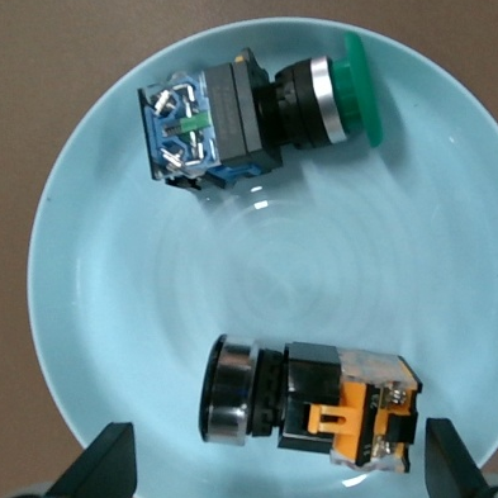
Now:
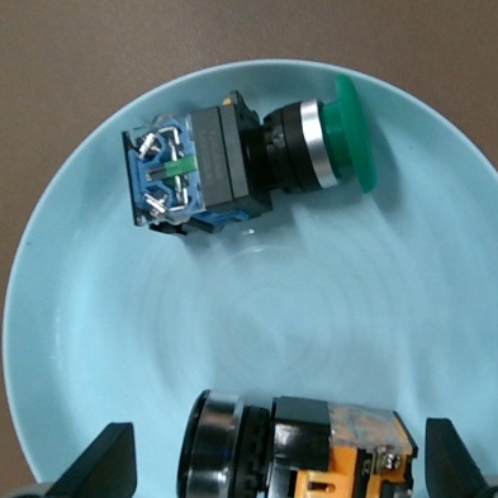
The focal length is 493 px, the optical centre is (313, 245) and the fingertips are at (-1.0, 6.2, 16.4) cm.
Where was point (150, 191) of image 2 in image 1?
[166, 147]
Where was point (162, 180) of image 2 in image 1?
[178, 136]
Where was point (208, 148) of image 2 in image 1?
[222, 104]
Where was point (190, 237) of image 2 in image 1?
[204, 192]
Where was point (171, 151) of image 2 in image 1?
[186, 107]
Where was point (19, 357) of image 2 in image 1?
[44, 307]
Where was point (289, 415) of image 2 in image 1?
[301, 357]
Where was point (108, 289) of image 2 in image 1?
[126, 243]
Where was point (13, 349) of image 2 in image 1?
[37, 299]
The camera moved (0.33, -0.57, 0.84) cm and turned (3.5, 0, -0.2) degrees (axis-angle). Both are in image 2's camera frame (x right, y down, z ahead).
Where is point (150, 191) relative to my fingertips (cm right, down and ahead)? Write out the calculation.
Match in image 1: (166, 147)
Lens distortion: small
Corrected for the turn = (166, 147) rotated by (-3.5, 0, 0.2) degrees = (168, 177)
Parallax in x = 168 - 150 = 18 px
Pixels from centre = 168 - 313 = -145 px
Depth = (focal length · move right - pixels from centre · move ahead) / parallax = (493 · 0.33 - (-145) · 0.84) / 18 = (162.69 - (-121.8)) / 18 = 284.49 / 18 = 15.8 cm
Right of the camera = (x - centre x) · depth / focal length = (150 - 313) · 15.8 / 493 = -5.2 cm
Down from the camera = (y - centre y) · depth / focal length = (191 - 245) · 15.8 / 493 = -1.7 cm
From the fingertips = (right, down, depth) - fingertips = (-5.2, -1.7, 15.8) - (-1.0, 6.2, 16.4) = (-4.2, -7.9, -0.6) cm
Between the fingers? no
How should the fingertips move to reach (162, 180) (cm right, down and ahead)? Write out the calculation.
Match in image 1: (178, 136)
Lens distortion: small
Corrected for the turn = (178, 136) rotated by (-3.5, 0, 0.2) degrees = (180, 167)
Parallax in x = 180 - 162 = 18 px
Pixels from centre = 180 - 313 = -133 px
Depth = (focal length · move right - pixels from centre · move ahead) / parallax = (493 · 0.33 - (-133) · 0.84) / 18 = (162.69 - (-111.72)) / 18 = 274.41 / 18 = 15.2 cm
Right of the camera = (x - centre x) · depth / focal length = (162 - 313) · 15.2 / 493 = -4.7 cm
Down from the camera = (y - centre y) · depth / focal length = (180 - 245) · 15.2 / 493 = -2.0 cm
From the fingertips = (right, down, depth) - fingertips = (-4.7, -2.0, 15.2) - (-1.0, 6.2, 16.4) = (-3.7, -8.2, -1.2) cm
Between the fingers? no
